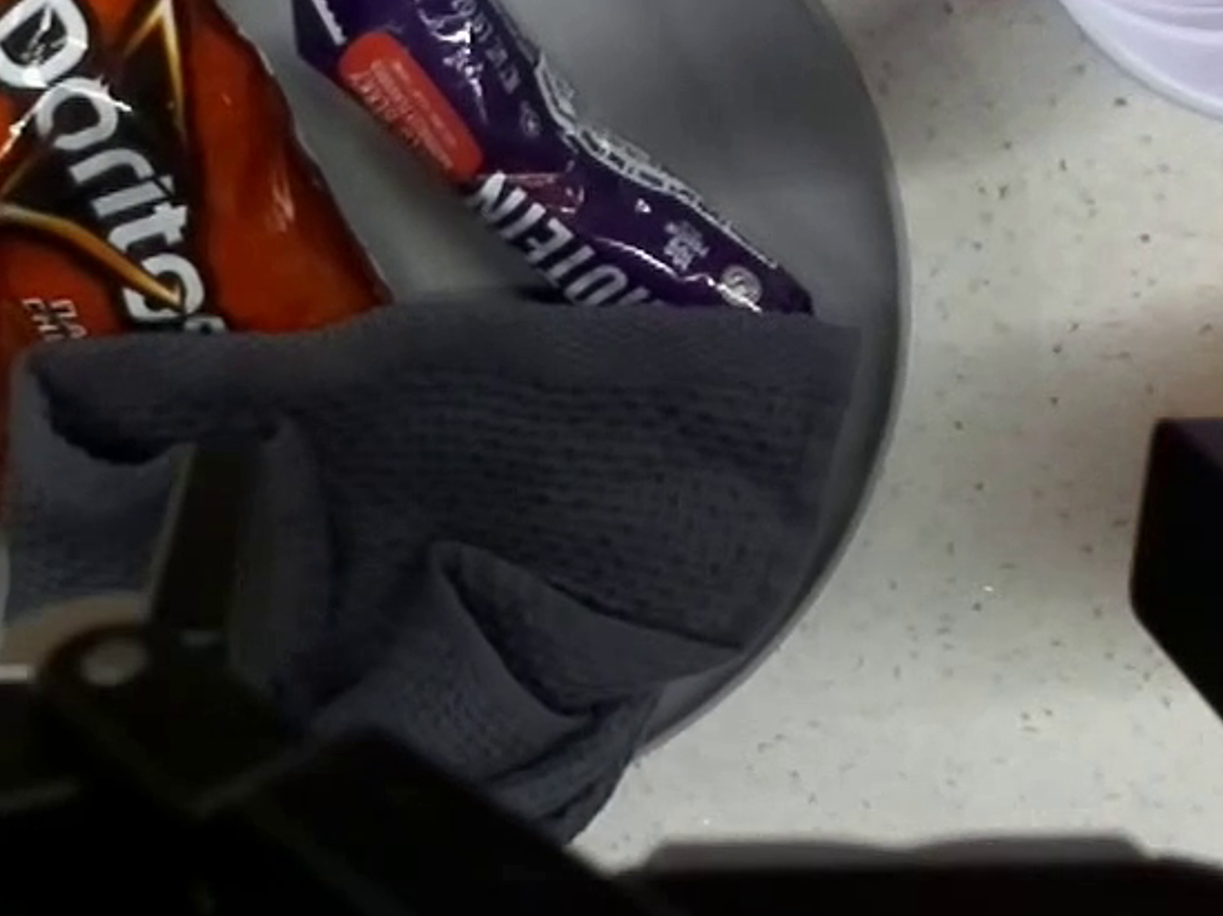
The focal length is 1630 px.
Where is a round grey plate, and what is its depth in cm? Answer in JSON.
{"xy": [742, 36], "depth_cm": 34.4}
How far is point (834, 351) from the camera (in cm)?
32.7
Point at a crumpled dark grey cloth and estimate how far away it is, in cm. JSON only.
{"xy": [471, 484], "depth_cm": 35.1}
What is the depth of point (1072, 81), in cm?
35.0
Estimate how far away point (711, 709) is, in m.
0.410
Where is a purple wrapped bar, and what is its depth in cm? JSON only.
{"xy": [495, 83], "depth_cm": 33.1}
